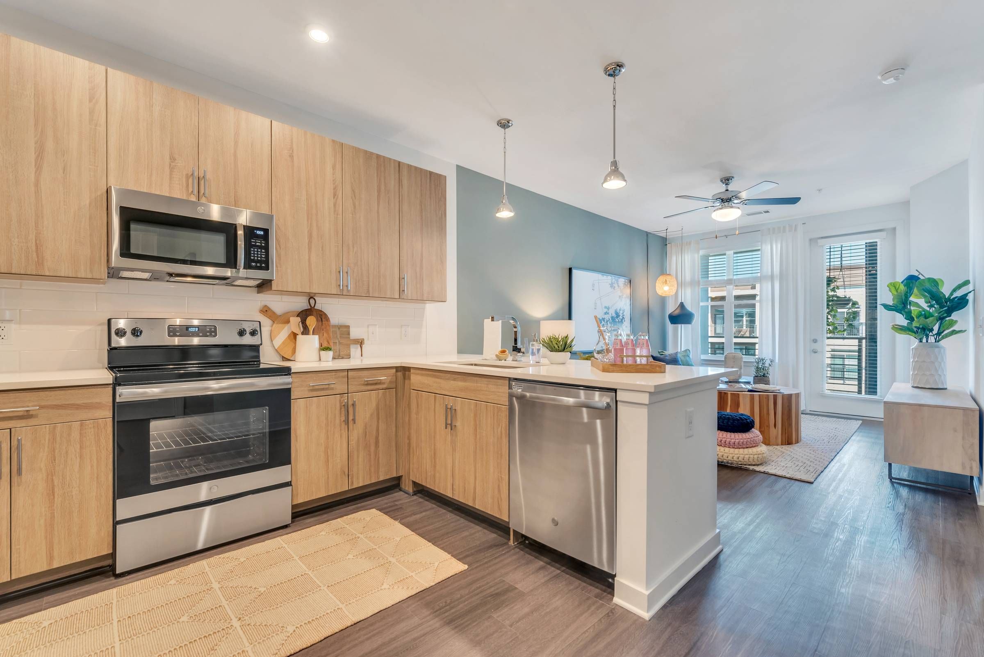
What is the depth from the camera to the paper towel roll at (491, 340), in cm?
349.2
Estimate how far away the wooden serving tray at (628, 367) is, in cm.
214.5
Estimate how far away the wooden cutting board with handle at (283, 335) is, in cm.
304.1
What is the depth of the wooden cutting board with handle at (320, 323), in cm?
320.3
